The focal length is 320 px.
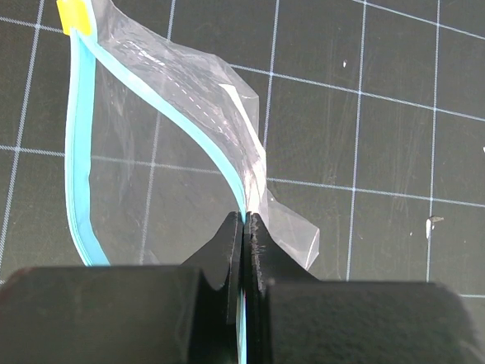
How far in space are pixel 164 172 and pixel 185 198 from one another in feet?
0.102

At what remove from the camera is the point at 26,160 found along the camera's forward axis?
27.0 centimetres

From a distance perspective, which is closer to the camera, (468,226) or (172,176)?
(172,176)

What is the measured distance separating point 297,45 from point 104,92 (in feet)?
0.653

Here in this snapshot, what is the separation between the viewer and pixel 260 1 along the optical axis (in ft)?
1.092

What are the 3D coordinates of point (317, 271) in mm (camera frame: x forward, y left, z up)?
(327, -77, -91)

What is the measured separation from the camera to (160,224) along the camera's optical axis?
29.3cm

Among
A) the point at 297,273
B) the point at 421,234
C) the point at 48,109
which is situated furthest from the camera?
the point at 421,234

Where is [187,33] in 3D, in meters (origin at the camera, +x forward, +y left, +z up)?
(0.311, 0.053, 0.143)

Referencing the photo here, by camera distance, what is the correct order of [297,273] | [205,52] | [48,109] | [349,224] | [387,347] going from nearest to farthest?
[387,347] < [297,273] < [48,109] < [205,52] < [349,224]

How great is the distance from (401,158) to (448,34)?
0.176m

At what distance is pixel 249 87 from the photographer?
0.322 m

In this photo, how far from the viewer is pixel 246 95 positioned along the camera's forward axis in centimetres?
32.0

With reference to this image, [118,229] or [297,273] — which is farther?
[118,229]

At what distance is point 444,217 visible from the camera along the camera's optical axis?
0.371 m

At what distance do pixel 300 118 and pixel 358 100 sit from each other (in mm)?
75

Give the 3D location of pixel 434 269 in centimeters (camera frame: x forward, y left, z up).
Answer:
(36.2, -22.0, -10.0)

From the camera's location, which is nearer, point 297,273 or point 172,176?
point 297,273

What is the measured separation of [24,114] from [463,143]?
1.533 ft

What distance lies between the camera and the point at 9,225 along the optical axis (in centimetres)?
26.4

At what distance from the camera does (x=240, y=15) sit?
32.6 centimetres

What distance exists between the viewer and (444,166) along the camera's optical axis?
376mm

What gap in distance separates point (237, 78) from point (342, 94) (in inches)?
4.69
